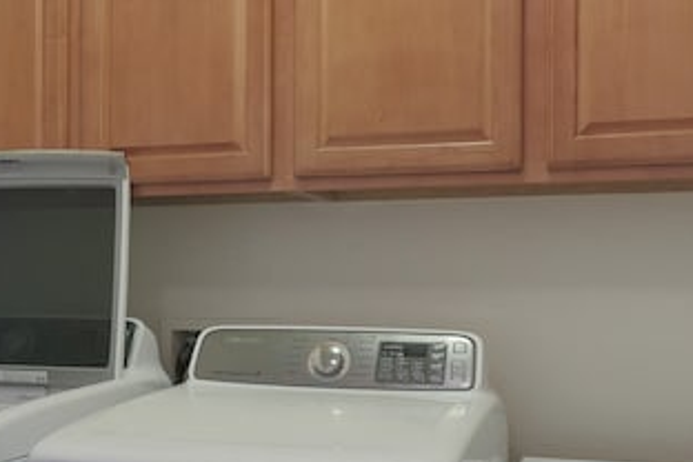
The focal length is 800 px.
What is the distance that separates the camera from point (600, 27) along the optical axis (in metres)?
1.53

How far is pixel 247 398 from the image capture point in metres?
1.58

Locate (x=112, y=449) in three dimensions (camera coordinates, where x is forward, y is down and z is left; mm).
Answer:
(1191, 334, 358)

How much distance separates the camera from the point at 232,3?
5.59 ft

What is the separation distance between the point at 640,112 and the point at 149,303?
4.17 feet

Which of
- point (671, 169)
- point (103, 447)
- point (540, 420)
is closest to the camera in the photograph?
point (103, 447)

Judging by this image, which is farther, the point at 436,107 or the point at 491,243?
the point at 491,243

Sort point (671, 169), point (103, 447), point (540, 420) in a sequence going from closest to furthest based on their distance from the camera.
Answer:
point (103, 447) → point (671, 169) → point (540, 420)

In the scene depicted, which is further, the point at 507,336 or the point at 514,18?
the point at 507,336

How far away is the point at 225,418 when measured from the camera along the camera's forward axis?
137 centimetres

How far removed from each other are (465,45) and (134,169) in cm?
75

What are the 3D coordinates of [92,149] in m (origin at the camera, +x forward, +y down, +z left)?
(1.77, -0.18, 0.57)

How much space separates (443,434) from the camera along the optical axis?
49.4 inches

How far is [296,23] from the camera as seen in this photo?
1.67m

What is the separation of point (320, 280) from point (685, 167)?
87 centimetres

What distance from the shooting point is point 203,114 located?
172cm

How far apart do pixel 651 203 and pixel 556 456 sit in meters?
0.60

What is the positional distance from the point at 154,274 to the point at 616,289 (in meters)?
1.14

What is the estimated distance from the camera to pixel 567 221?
72.8 inches

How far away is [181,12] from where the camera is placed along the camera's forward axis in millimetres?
1730

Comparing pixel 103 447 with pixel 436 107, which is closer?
pixel 103 447

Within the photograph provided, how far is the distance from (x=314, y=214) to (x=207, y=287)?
0.34m

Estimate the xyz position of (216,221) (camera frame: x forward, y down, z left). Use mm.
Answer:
(2062, -25, 339)
